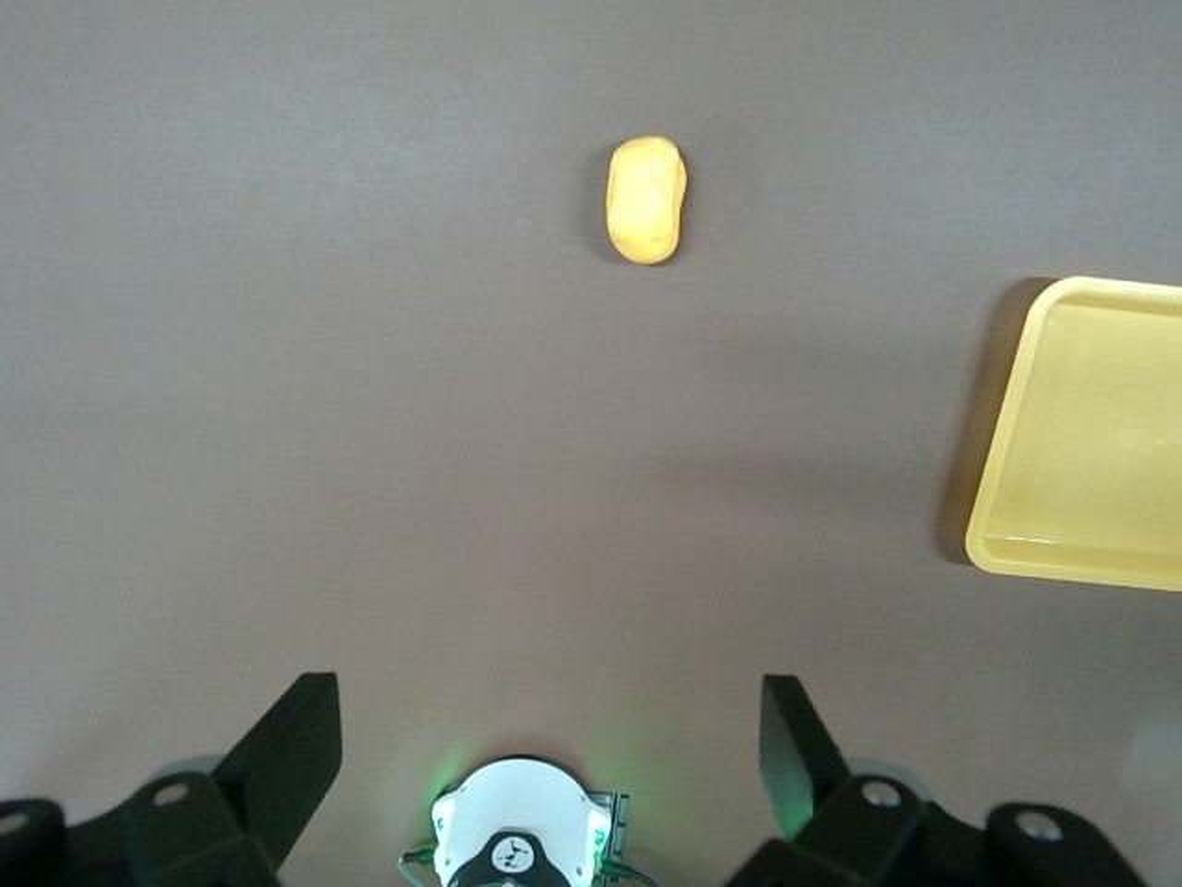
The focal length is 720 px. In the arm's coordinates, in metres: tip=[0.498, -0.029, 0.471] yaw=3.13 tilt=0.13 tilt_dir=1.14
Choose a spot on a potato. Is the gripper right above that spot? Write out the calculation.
Potato: at (647, 176)
Going straight down, the gripper lands at: (612, 412)
Error right in the picture: about 0.030 m
Error up in the picture: about 0.183 m
Picture right, in the arm's axes = (cos(yaw), sin(yaw)) = (cos(3.13), sin(3.13)) = (-1.000, 0.012)
Picture up, in the arm's axes = (-sin(yaw), cos(yaw)) = (-0.012, -1.000)
Move = error right * picture right + error up * picture up = 0.030 * (-1.000, 0.012) + 0.183 * (-0.012, -1.000) = (-0.032, -0.183) m
Target = tip + move = (0.498, -0.029) + (-0.032, -0.183) = (0.466, -0.212) m
Distance to move = sqrt((-0.032)^2 + (-0.183)^2) = 0.186 m
Lined up (within 0.02 m)? 0.186 >= 0.02, so no
